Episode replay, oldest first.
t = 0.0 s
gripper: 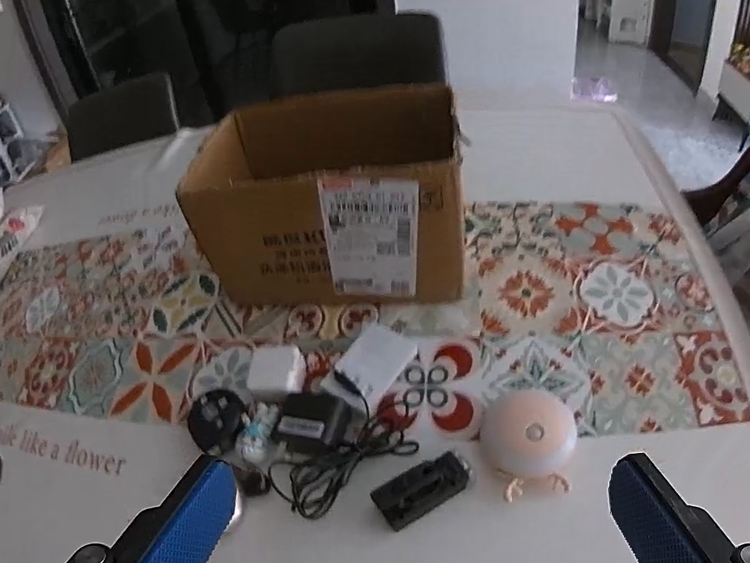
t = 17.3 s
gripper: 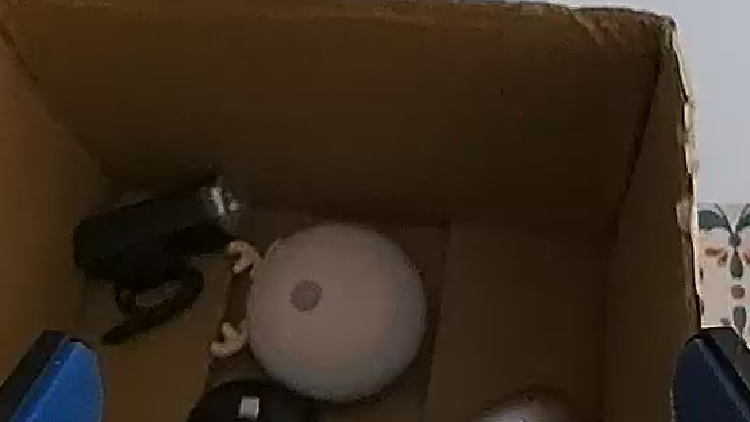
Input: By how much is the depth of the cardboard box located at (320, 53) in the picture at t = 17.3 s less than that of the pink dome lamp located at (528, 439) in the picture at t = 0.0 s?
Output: 4.9 cm.
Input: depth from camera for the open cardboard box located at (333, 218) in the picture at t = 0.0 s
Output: Approx. 34.2 cm.
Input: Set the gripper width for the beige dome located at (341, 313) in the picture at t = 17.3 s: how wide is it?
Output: Approx. 7.1 cm.
